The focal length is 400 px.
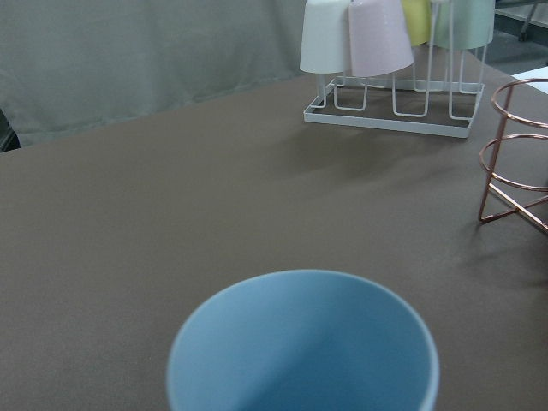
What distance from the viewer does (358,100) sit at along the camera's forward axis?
604mm

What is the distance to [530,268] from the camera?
1.003 ft

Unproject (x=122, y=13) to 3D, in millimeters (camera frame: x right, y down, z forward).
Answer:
(-315, -403, 822)

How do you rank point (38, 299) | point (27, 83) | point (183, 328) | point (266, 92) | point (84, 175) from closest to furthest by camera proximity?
point (183, 328) → point (38, 299) → point (84, 175) → point (266, 92) → point (27, 83)

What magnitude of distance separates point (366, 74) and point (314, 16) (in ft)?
0.309

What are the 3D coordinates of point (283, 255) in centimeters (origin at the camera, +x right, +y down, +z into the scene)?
(0.9, 4.5, 37.1)

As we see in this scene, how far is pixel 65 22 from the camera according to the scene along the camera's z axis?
2.655 ft

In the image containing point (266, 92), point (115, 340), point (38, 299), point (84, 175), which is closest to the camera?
point (115, 340)

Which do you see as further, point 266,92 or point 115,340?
point 266,92

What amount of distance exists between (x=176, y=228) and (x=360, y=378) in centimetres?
31.6

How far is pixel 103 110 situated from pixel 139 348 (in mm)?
739

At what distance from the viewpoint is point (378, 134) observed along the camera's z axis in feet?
1.696

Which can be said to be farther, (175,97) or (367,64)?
(175,97)

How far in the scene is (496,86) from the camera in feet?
1.826

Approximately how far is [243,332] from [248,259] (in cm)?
21.2

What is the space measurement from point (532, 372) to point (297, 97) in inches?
20.59

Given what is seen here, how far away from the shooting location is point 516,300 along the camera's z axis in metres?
0.286

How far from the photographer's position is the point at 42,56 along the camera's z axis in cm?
83.1

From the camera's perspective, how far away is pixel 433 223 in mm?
365

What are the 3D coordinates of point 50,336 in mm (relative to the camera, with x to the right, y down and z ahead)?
(-196, 112, 347)

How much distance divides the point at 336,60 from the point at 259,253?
0.856 ft

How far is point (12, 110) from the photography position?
87.2 centimetres
